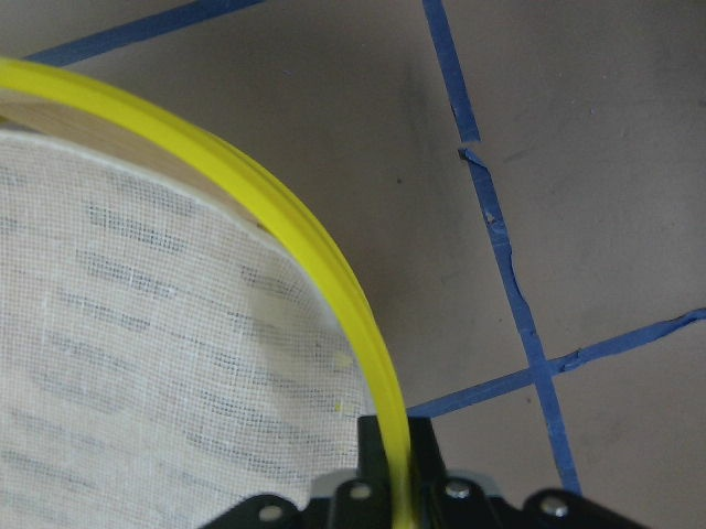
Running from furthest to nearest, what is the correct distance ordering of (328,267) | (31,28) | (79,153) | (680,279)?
(680,279)
(31,28)
(79,153)
(328,267)

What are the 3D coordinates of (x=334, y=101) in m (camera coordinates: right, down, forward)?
(-0.011, -0.084, 0.264)

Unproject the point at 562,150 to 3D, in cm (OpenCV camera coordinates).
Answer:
(11.0, -6.1, 27.4)

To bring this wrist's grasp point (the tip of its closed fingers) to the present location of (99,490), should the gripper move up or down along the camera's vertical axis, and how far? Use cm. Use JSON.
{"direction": "down", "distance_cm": 2.1}

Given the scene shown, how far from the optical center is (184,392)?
0.170m

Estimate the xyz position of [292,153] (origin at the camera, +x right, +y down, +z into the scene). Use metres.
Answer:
(-0.032, -0.058, 0.266)

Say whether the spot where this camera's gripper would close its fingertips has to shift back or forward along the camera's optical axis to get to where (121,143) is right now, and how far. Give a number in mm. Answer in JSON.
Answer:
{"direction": "back", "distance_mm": 20}

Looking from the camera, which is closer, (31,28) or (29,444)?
(29,444)

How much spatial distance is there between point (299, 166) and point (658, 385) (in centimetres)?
23.8

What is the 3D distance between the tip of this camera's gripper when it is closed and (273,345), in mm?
50

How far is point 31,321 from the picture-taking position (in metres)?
0.165

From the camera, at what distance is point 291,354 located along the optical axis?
164mm

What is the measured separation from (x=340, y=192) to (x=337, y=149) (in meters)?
0.022

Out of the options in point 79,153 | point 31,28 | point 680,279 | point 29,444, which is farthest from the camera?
point 680,279

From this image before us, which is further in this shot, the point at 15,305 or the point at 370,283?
the point at 370,283

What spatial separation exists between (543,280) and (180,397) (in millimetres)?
200

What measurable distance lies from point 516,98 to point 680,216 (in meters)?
0.113

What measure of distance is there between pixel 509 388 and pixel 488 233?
8.9 cm

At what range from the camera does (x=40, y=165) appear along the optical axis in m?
0.150

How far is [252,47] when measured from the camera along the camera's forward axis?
0.848 feet

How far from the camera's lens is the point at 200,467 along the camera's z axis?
6.82 inches

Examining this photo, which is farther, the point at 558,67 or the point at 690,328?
the point at 690,328

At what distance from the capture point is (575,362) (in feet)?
0.951

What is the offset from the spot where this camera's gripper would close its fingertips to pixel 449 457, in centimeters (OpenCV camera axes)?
(4.2, 5.3, 13.3)

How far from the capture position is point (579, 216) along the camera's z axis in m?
0.279

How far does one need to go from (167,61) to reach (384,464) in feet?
0.733

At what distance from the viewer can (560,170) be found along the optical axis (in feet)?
0.903
